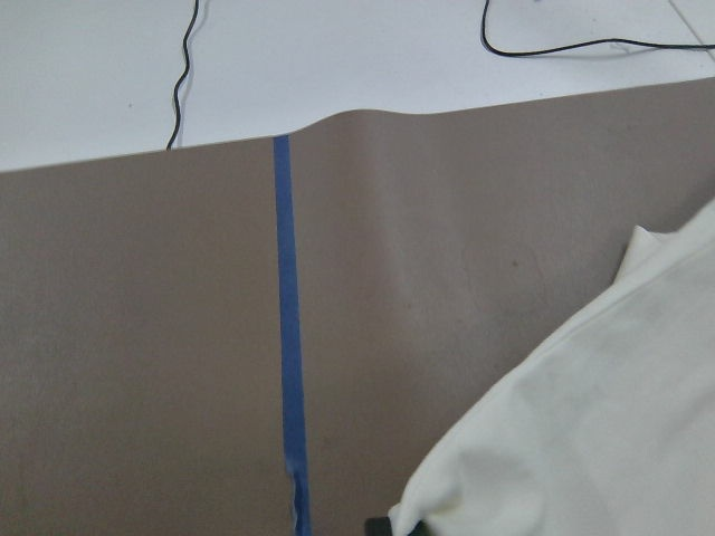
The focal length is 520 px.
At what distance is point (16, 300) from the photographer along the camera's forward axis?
0.287 m

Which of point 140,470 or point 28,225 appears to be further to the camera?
point 28,225

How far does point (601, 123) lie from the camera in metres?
0.324

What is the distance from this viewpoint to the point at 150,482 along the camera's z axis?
0.232 metres

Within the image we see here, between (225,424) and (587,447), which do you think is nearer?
(587,447)

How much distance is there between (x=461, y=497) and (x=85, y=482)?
0.548 ft

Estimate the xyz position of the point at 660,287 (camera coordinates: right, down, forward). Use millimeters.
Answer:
(146, 8, 250)

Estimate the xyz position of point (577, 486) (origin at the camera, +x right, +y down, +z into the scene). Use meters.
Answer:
(0.090, 0.089, 0.214)

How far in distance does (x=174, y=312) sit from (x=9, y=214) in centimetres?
13.7

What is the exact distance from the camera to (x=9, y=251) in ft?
0.999

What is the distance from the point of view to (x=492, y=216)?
11.57 inches

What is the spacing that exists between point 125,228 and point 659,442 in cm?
29.7

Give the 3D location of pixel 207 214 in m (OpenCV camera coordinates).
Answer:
(-0.089, -0.033, 0.308)

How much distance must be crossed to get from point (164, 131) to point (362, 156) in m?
0.270

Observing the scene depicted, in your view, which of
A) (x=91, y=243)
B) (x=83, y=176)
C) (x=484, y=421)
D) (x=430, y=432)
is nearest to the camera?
(x=484, y=421)

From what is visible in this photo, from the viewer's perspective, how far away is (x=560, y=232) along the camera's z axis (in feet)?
0.936

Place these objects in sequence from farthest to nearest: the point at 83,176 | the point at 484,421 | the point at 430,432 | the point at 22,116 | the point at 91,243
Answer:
the point at 22,116 > the point at 83,176 > the point at 91,243 > the point at 430,432 > the point at 484,421

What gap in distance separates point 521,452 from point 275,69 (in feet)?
1.507

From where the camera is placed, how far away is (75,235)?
308 mm

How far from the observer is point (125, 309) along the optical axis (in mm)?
279

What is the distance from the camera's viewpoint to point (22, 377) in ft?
0.862

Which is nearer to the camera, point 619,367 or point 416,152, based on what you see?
point 619,367

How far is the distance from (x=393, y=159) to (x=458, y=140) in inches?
1.70
